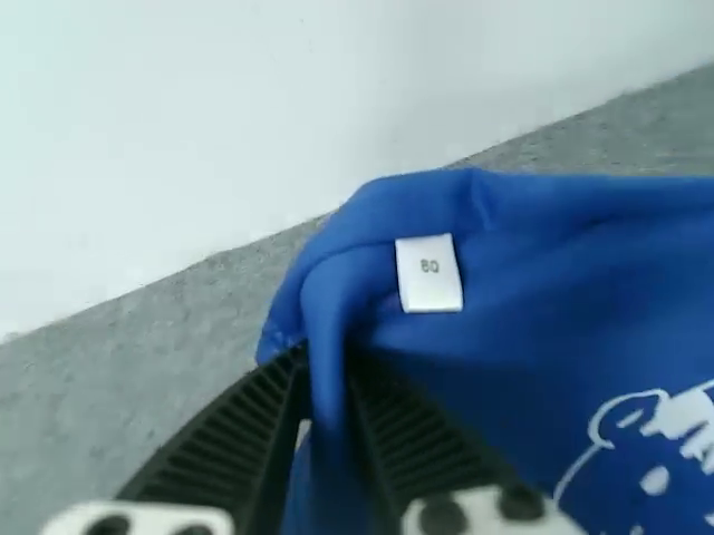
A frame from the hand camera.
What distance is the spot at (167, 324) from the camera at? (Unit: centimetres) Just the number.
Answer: 36.9
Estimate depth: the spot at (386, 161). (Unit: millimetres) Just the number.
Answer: 365
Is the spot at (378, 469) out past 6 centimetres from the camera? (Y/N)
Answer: Y
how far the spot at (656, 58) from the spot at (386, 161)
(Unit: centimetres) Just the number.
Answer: 19.5
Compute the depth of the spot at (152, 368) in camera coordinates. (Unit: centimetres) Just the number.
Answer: 35.2
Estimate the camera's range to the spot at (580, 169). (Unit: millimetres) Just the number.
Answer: 335
